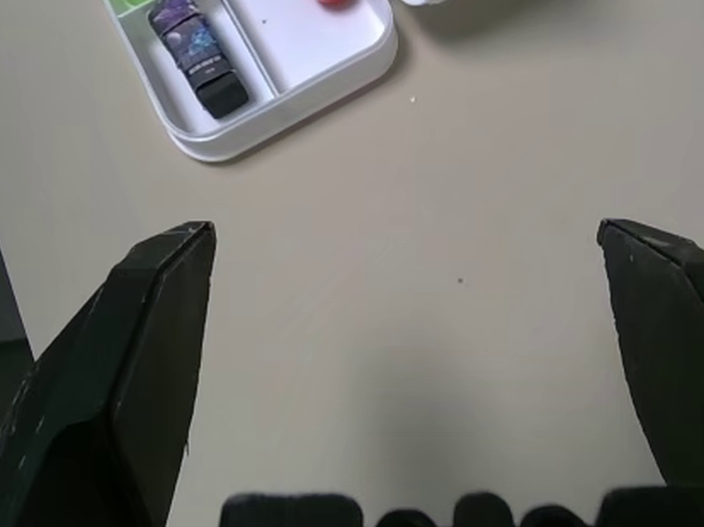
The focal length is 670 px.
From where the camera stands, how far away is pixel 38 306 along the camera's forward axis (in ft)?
0.751

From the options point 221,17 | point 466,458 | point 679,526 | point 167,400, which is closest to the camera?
point 679,526

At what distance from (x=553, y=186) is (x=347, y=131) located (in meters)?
0.070

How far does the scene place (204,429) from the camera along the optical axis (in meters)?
0.210

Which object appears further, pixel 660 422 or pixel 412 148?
pixel 412 148

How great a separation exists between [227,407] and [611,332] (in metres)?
0.118

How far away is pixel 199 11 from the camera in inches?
8.98

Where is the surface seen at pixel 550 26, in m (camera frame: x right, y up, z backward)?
(0.068, 0.081, -0.222)

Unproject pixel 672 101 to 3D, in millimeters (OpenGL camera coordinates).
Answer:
(103, 52, -209)

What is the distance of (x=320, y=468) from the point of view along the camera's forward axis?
0.202 metres

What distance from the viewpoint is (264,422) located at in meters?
0.208

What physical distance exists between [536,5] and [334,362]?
139mm

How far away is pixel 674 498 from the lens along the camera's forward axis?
6.4 cm

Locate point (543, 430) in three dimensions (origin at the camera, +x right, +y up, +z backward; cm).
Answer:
(5.4, -4.7, -19.4)

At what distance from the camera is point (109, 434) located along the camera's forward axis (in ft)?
0.260

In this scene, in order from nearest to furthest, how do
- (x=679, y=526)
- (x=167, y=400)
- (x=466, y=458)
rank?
(x=679, y=526), (x=167, y=400), (x=466, y=458)

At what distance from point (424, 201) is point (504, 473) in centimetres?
8.4

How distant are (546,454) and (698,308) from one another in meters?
0.112

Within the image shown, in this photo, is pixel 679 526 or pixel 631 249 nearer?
pixel 679 526

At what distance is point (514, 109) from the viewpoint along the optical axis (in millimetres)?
218

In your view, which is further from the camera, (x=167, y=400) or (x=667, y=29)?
(x=667, y=29)

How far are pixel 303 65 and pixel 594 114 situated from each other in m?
0.099

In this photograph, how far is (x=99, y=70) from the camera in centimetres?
24.7
